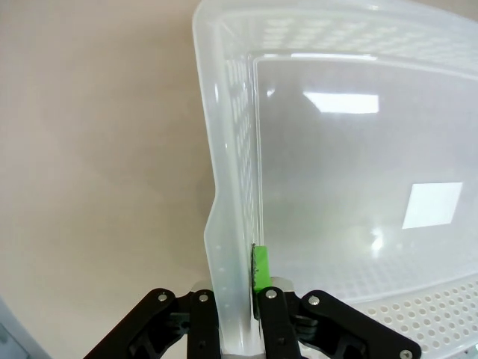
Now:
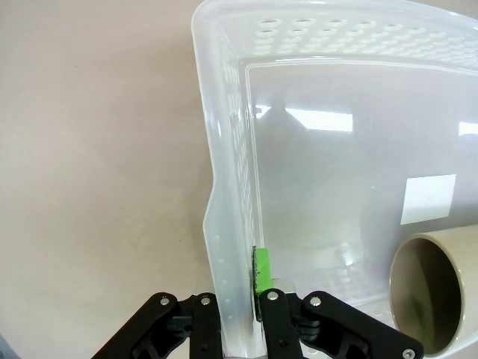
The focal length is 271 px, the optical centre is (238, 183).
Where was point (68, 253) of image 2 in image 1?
[146, 272]
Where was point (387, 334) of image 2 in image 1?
on the gripper
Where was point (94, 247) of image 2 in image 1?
[182, 262]
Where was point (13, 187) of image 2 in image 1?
[64, 206]
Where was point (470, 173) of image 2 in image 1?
out of view
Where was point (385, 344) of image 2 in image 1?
on the gripper
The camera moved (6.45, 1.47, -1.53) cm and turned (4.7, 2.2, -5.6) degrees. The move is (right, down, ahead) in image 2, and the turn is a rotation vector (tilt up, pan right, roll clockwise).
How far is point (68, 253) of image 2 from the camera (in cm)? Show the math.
Same point in image 1: (146, 272)
Lens distortion: too large to triangulate
Depth ≈ 20.1 cm
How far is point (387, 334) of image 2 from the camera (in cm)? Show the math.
Same point in image 1: it moves with the camera, so can't triangulate
Depth ≈ 7.0 cm
